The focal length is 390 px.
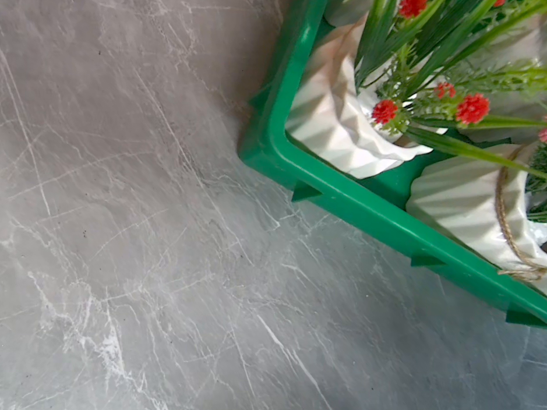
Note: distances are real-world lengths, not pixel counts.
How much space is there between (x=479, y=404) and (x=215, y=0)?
40.3cm

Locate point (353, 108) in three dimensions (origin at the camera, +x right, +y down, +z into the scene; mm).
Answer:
(40, -49, 247)

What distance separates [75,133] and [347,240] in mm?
227

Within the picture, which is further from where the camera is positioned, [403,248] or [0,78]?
[403,248]

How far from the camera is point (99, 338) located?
22.7cm

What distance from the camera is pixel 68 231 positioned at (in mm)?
224

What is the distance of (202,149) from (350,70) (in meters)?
0.102

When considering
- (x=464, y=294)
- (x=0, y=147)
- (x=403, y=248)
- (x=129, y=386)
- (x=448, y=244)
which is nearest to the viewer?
(x=0, y=147)

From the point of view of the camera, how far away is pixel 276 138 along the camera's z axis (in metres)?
0.244

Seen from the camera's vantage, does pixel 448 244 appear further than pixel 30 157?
Yes

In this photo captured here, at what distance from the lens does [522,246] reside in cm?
33.0

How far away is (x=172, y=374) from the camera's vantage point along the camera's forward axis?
0.828ft

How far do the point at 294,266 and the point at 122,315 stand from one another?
0.139 meters

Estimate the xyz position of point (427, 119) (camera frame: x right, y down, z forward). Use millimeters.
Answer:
(70, -38, 230)

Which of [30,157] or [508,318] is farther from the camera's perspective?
[508,318]

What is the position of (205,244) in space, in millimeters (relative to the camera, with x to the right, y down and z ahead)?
(-49, 26, 278)

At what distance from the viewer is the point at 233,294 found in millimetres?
286

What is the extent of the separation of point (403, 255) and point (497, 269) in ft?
0.212

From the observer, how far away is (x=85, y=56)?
0.800ft

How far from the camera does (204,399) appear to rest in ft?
0.866

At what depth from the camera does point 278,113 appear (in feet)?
0.808

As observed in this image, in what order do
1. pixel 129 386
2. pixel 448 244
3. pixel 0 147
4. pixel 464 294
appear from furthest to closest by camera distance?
pixel 464 294
pixel 448 244
pixel 129 386
pixel 0 147

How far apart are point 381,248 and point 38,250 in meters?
0.277
